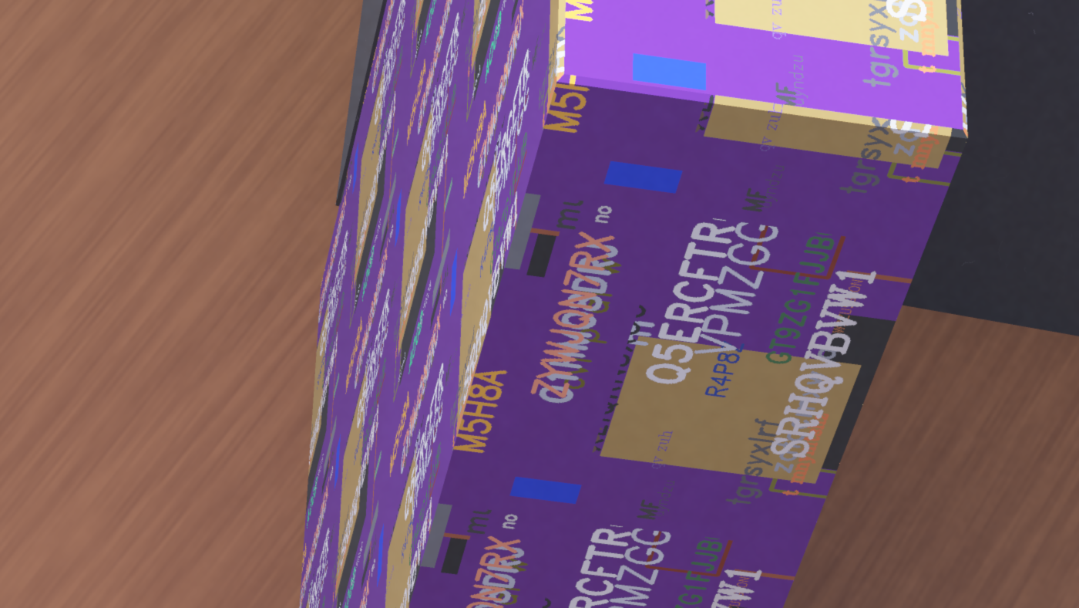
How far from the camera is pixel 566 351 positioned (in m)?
0.639

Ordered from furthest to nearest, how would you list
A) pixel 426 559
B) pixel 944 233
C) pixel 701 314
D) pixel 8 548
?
pixel 944 233, pixel 8 548, pixel 426 559, pixel 701 314

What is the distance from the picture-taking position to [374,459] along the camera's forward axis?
774 millimetres

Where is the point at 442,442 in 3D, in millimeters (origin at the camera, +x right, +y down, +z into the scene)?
(-14, 21, 672)

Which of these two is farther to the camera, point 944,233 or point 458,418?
point 944,233

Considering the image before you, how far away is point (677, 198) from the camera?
2.010 ft

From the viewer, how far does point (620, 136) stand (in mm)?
603

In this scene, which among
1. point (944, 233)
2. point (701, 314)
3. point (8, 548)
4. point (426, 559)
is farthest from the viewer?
point (944, 233)

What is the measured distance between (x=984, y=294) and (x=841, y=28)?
13.93 inches

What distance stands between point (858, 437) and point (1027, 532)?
40mm

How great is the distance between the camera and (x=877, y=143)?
1.978ft

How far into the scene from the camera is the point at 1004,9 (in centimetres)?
88.9

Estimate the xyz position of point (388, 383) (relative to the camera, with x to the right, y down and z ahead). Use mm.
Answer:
(-26, 13, 767)

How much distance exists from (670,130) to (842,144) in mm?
23

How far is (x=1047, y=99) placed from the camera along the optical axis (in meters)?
0.909

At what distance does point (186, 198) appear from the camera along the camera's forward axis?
0.944 meters

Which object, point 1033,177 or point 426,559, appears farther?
point 1033,177

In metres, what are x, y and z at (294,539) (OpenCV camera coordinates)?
(-0.049, 0.047, 0.895)

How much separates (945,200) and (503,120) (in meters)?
0.300

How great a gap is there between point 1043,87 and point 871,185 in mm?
303

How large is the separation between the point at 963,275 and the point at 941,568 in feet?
0.226

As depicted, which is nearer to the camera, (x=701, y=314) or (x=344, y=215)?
(x=701, y=314)

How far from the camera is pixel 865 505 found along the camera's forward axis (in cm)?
92.6
